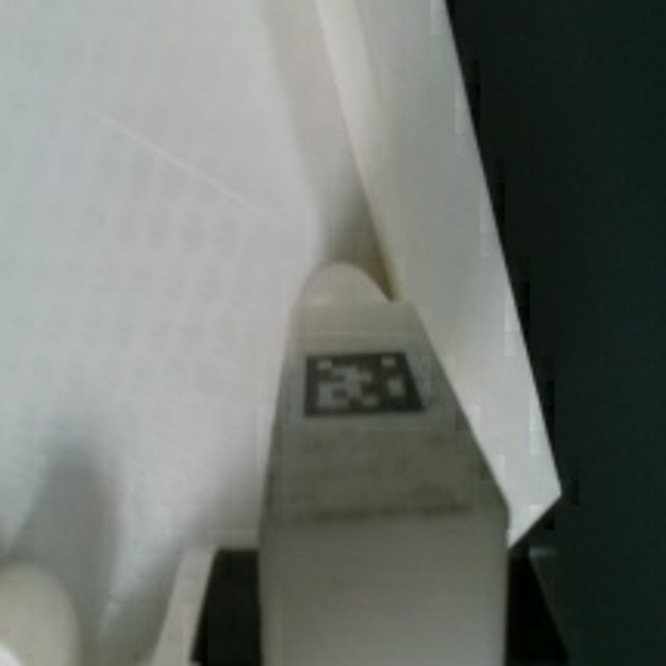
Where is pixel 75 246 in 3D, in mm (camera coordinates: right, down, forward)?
(-77, -15, 148)

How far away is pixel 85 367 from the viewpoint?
0.152m

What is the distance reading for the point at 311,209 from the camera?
151mm

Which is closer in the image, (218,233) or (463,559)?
(463,559)

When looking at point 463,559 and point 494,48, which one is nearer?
point 463,559

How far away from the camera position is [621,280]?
0.529ft

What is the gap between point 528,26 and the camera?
0.151m

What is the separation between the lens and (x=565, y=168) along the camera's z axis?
156mm

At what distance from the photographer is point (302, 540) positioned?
0.061 meters

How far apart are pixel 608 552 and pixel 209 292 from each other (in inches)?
5.71

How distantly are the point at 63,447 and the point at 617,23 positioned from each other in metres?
0.189

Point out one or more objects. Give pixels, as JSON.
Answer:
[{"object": "leg", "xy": [363, 450]}]

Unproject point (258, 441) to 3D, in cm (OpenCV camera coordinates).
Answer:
(-2.4, 2.0, 15.8)

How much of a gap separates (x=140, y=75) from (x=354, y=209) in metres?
0.067

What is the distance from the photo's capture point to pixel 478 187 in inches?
5.07

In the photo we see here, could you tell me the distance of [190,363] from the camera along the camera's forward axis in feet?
0.505

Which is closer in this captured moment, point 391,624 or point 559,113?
point 391,624

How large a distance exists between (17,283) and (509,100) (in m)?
0.154
